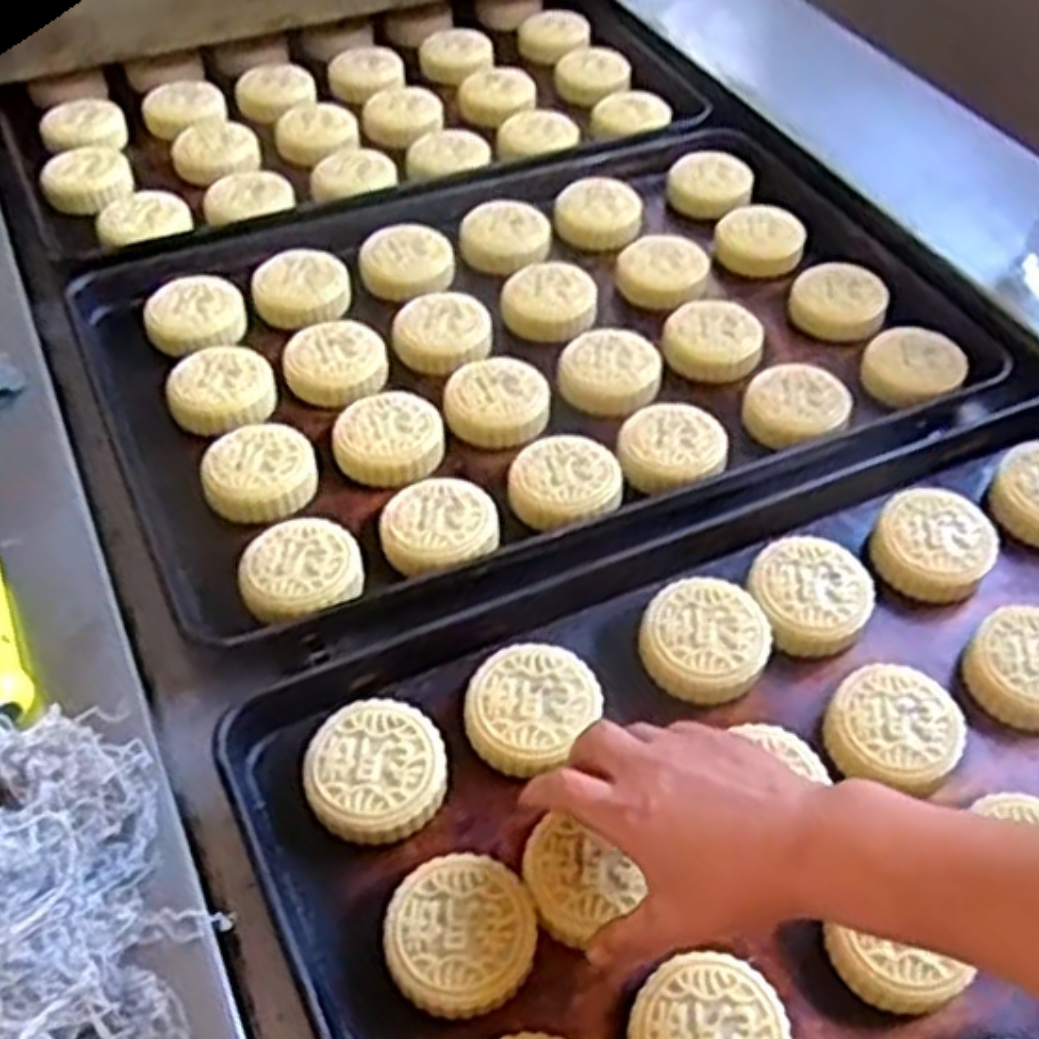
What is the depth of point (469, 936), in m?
0.527
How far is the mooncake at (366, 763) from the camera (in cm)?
58.9
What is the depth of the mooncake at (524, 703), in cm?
61.7
